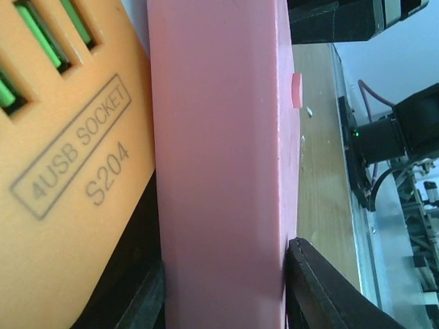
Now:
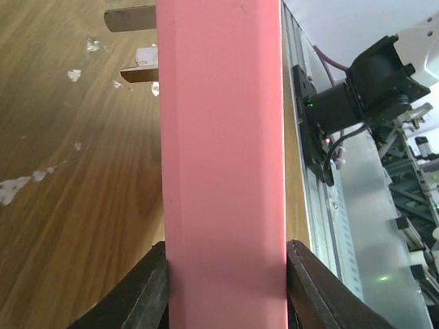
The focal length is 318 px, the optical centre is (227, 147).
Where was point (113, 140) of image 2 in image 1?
hidden
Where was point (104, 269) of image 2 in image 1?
hidden
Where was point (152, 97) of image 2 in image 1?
hidden
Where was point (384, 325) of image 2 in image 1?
on the gripper
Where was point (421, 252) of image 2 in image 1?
[435, 294]
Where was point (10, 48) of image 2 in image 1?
hidden
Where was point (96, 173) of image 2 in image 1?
hidden
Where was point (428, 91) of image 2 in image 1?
out of view
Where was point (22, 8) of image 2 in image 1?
hidden
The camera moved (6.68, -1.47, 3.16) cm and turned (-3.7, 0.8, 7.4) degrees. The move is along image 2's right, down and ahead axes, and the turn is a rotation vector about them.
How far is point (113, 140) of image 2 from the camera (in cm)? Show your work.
In image 1: hidden, so can't triangulate
Depth by eye ~ 16.3 cm
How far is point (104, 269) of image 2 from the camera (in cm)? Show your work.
In image 1: hidden, so can't triangulate
Depth by eye ~ 13.3 cm
